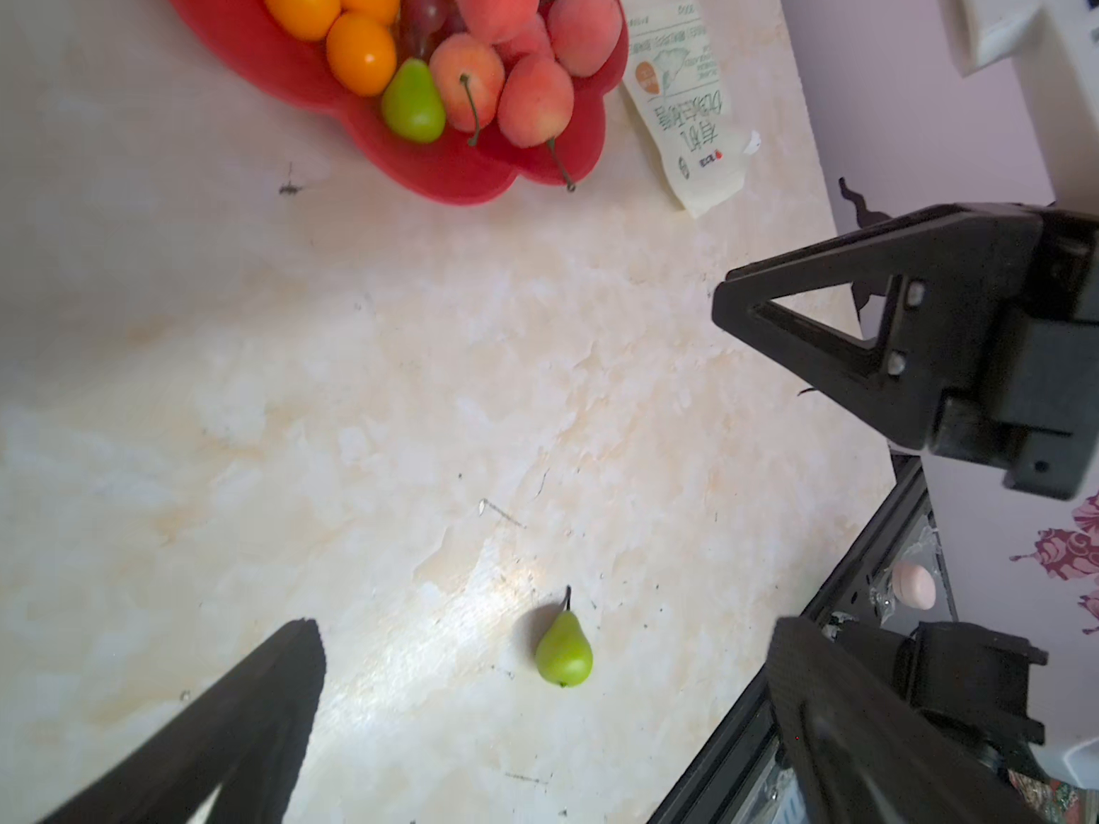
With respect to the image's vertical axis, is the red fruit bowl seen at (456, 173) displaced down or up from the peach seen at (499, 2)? down
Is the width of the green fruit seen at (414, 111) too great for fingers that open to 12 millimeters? yes
